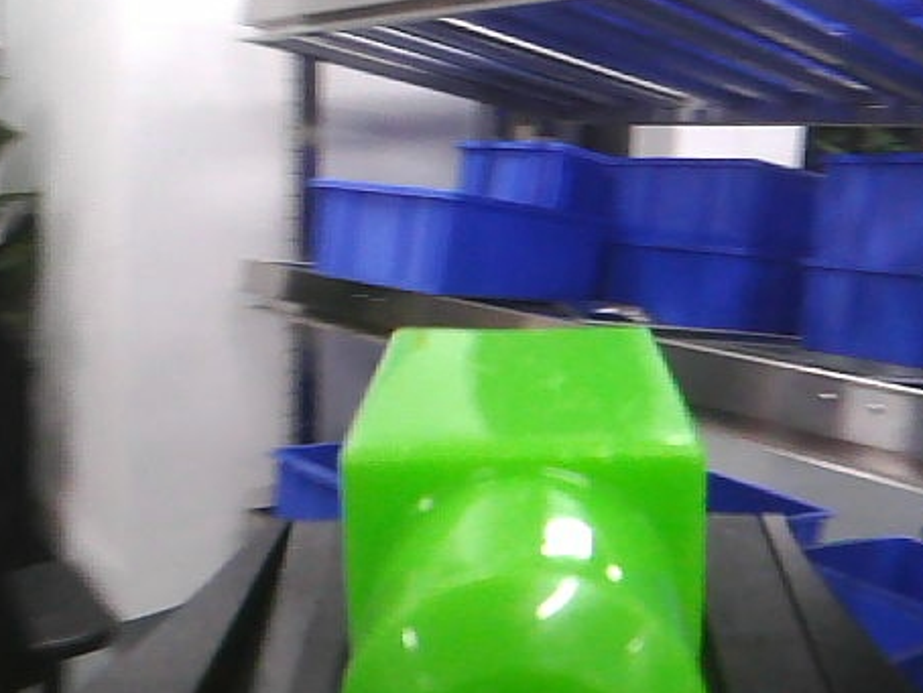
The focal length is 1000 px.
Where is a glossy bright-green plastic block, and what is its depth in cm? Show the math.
Position in the image: (521, 468)
Endpoints: (346, 579), (704, 579)
Span in pixels = 704 − 346 = 358 px
Real span ≈ 3.2 cm
Distance from the camera = focal length × real span / span in pixels = 1000 × 3.2 / 358 = 8.9 cm
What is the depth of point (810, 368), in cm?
123.6
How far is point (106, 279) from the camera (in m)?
2.349
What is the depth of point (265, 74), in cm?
237.3
